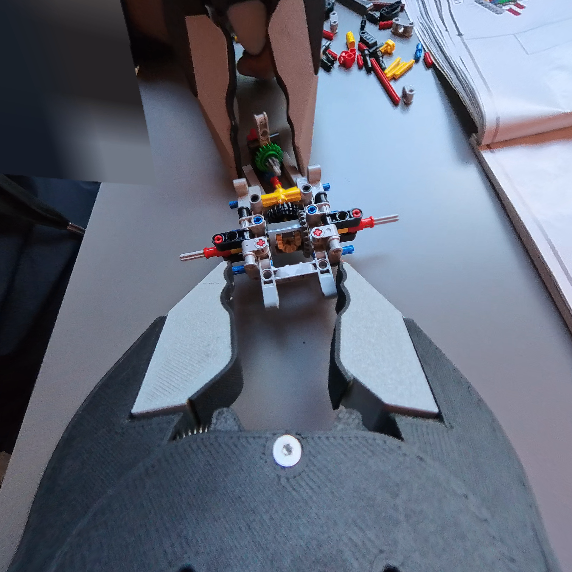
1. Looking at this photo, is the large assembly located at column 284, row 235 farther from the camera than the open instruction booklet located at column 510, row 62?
no
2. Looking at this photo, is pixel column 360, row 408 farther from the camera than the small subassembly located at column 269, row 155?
no
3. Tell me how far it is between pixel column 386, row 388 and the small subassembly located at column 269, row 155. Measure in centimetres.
About 17.1 centimetres, straight-line.
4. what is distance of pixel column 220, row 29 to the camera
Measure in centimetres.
Somewhere near 15.2 centimetres.
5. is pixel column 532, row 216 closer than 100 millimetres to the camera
no
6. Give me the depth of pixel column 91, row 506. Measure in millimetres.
I'd say 45 millimetres.
